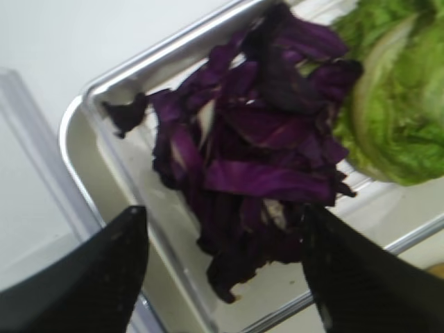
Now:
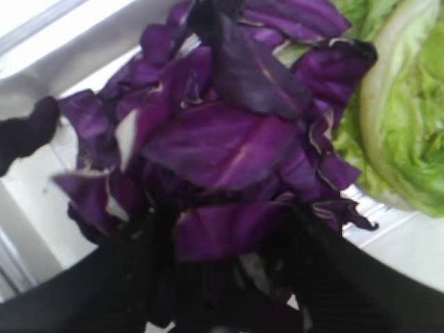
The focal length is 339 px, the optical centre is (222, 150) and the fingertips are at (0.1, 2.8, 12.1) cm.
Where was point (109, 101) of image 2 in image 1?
[182, 97]
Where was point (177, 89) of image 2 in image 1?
[229, 90]
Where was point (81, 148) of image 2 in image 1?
[160, 129]
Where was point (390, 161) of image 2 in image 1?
[371, 142]
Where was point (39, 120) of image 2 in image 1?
[136, 108]
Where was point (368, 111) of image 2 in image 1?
[357, 106]
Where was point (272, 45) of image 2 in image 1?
[295, 61]
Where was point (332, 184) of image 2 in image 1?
[329, 158]
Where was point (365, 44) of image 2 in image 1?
[357, 62]
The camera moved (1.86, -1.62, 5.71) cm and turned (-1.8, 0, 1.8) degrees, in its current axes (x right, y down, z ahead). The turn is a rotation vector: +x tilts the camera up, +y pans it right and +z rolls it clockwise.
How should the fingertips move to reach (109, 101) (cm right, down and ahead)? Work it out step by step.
In image 1: (182, 97)
Lens distortion: small
Corrected for the turn = (182, 97) rotated by (1.8, 0, -1.8) degrees = (180, 87)
Parallax in x = 180 - 109 = 71 px
Pixels from centre = 180 - 222 = -42 px
Depth = (focal length * move right - pixels from centre * move ahead) / parallax = (339 * 1.86 - (-42) * 5.71) / 71 = (630.54 - (-239.82)) / 71 = 870.36 / 71 = 12.3 cm
Right of the camera = (x - centre x) * depth / focal length = (109 - 222) * 12.3 / 339 = -4.1 cm
Down from the camera = (y - centre y) * depth / focal length = (101 - 150) * 12.3 / 339 = -1.8 cm
From the fingertips = (right, down, depth) - fingertips = (-4.1, -1.8, 12.3) - (0.1, 2.8, 12.1) = (-4.2, -4.6, 0.2) cm
Between the fingers? no
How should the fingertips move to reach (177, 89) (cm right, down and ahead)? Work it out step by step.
In image 1: (229, 90)
Lens distortion: small
Corrected for the turn = (229, 90) rotated by (1.8, 0, -1.8) degrees = (227, 79)
Parallax in x = 227 - 177 = 50 px
Pixels from centre = 227 - 222 = 5 px
Depth = (focal length * move right - pixels from centre * move ahead) / parallax = (339 * 1.86 - 5 * 5.71) / 50 = (630.54 - 28.55) / 50 = 601.99 / 50 = 12.0 cm
Right of the camera = (x - centre x) * depth / focal length = (177 - 222) * 12.0 / 339 = -1.6 cm
Down from the camera = (y - centre y) * depth / focal length = (89 - 150) * 12.0 / 339 = -2.2 cm
From the fingertips = (right, down, depth) - fingertips = (-1.6, -2.2, 12.0) - (0.1, 2.8, 12.1) = (-1.7, -5.0, -0.1) cm
Between the fingers? no
